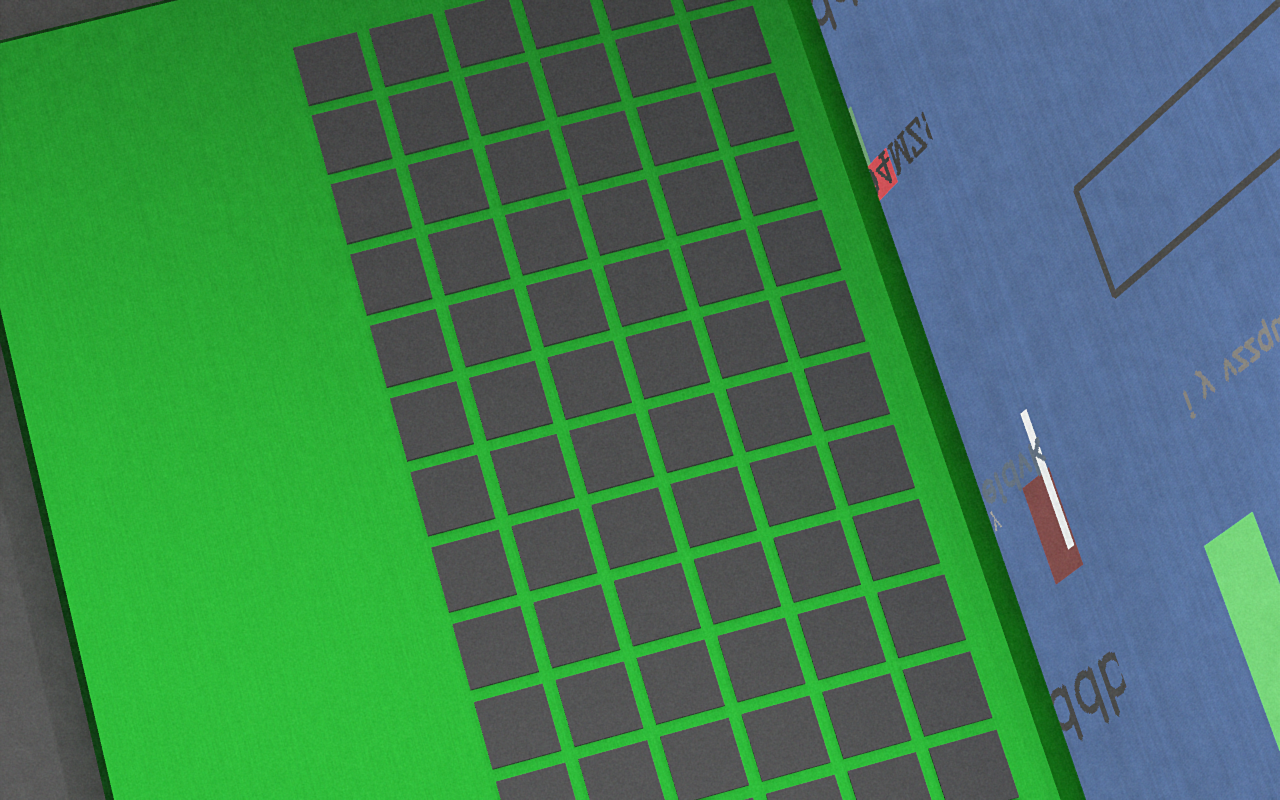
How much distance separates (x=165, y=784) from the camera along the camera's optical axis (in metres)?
0.71

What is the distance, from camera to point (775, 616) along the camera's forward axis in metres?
0.72

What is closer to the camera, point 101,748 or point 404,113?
point 101,748

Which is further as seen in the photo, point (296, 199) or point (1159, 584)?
point (296, 199)

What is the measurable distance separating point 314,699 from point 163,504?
0.193 feet

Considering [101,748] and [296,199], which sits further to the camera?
[296,199]

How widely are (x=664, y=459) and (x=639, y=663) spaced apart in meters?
0.05

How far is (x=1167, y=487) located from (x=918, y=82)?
0.12 m

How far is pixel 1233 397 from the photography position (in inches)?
25.50

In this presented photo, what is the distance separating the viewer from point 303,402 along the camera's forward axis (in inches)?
29.18

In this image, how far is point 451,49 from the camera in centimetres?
77.5

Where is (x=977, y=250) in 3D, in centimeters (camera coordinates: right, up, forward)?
(7.6, 3.4, 72.0)

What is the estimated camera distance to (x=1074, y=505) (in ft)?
2.28

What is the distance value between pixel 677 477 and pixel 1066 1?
142mm

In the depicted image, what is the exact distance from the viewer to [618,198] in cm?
76.0

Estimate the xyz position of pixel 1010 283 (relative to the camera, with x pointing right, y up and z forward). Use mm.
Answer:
(83, 26, 710)

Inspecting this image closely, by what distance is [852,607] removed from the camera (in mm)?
724

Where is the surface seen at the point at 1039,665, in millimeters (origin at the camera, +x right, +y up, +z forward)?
(89, -59, 712)

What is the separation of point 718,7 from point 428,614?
0.17 metres

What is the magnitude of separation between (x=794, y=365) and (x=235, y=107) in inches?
5.88

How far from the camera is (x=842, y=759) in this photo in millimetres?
712
